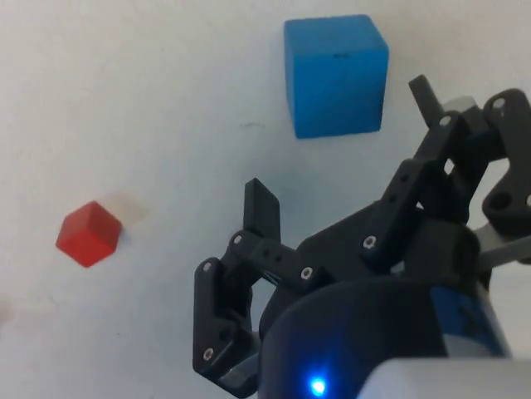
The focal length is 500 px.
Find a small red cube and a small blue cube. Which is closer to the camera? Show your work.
Small red cube: pixel (89, 234), depth ~ 33.9 cm
Small blue cube: pixel (338, 54), depth ~ 24.8 cm
Depths: 24.8 < 33.9
Closer: small blue cube
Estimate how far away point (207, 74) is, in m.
0.307
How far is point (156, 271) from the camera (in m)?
0.409
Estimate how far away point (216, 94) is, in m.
0.316
